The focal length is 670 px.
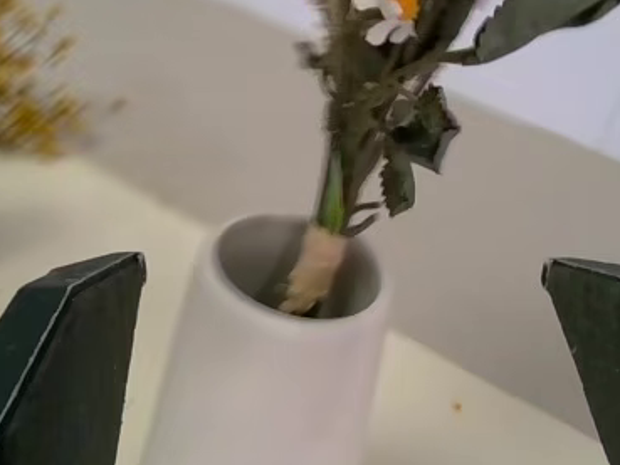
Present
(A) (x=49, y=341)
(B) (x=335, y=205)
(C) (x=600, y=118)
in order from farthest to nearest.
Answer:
(C) (x=600, y=118), (B) (x=335, y=205), (A) (x=49, y=341)

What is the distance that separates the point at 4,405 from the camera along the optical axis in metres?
0.060

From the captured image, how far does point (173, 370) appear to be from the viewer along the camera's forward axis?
0.633 feet

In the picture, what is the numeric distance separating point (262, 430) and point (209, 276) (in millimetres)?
43

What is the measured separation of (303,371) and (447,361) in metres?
0.225

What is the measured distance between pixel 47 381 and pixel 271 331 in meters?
0.102

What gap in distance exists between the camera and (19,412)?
0.061 m

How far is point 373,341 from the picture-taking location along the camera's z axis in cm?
18.1

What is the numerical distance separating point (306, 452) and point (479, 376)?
8.35 inches

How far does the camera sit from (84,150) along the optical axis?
477 mm

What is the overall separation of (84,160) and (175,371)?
0.315 metres

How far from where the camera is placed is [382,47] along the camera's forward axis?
0.159 metres

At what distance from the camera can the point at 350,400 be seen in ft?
0.601

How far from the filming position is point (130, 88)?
569 mm

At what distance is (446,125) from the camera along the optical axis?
180 mm

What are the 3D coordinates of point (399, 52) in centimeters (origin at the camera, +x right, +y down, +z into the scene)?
(2.1, -4.3, 15.8)

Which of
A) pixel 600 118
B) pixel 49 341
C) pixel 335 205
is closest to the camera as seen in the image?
pixel 49 341

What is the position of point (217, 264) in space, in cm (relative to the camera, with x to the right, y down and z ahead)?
(-2.6, 0.9, 18.8)

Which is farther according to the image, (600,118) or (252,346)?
(600,118)

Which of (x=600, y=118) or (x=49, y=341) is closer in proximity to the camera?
(x=49, y=341)

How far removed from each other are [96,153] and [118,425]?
415 mm

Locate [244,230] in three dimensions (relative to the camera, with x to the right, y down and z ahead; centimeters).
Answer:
(-2.0, -0.1, 19.9)

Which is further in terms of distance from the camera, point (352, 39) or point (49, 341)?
point (352, 39)
